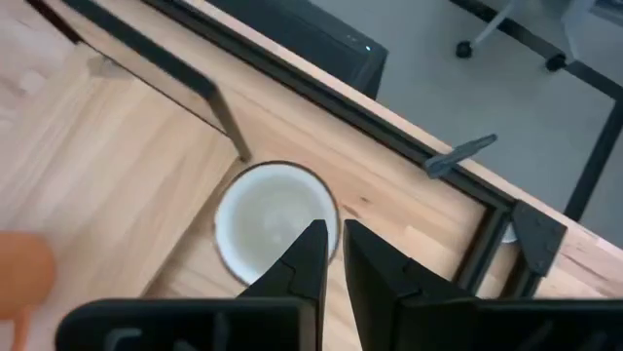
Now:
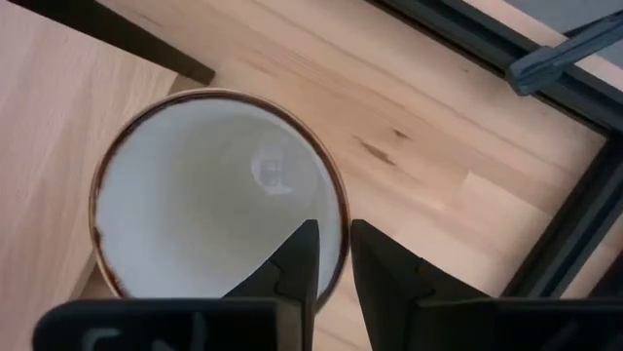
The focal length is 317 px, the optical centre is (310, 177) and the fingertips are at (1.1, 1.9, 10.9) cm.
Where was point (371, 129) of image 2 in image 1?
[347, 196]
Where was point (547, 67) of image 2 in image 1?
[443, 163]
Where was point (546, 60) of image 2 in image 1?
[442, 160]
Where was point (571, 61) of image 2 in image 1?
[455, 161]
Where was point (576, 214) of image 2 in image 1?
[472, 253]
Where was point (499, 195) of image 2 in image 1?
[427, 240]
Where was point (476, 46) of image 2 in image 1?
[405, 150]
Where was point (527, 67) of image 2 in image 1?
[433, 163]
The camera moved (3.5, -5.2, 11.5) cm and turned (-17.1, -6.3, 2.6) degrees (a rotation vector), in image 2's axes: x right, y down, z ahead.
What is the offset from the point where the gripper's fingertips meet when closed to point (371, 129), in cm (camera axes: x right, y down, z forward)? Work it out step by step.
In image 1: (347, 196)
Lens distortion: small
Corrected for the turn = (347, 196) rotated by (17.1, 6.3, -2.6) degrees = (383, 97)
Shift in y = 97 - 129 = -32 px
Pixels from centre = 97 - 177 = -80 px
Depth = (focal length · move down - pixels from centre · move ahead) / shift = (317 · (-5.2) - (-80) · 11.5) / (-32) = (-1648.4 - (-920)) / (-32) = -728.4 / (-32) = 22.8 cm
Right of the camera = (x - centre x) · depth / focal length = (371 - 310) · 22.8 / 317 = 4.4 cm
Down from the camera = (y - centre y) · depth / focal length = (129 - 177) · 22.8 / 317 = -3.5 cm
From the fingertips = (right, down, depth) - fingertips = (4.4, -3.5, 22.8) - (1.1, 1.9, 10.9) = (3.3, -5.4, 11.9) cm
Would the fingertips close on that exact spot? no
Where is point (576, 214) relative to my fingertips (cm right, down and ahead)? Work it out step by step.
In image 1: (472, 253)
Lens distortion: small
Corrected for the turn = (472, 253) rotated by (17.1, 6.3, -2.6) degrees = (516, 150)
Shift in y = 150 - 214 = -64 px
Pixels from centre = 150 - 177 = -27 px
Depth = (focal length · move down - pixels from centre · move ahead) / shift = (317 · (-5.2) - (-27) · 11.5) / (-64) = (-1648.4 - (-310.5)) / (-64) = -1337.9 / (-64) = 20.9 cm
Right of the camera ≈ 17.8 cm
Down from the camera ≈ 2.5 cm
From the fingertips = (right, down, depth) - fingertips = (17.8, 2.5, 20.9) - (1.1, 1.9, 10.9) = (16.7, 0.6, 10.0) cm
Would the fingertips close on that exact spot? no
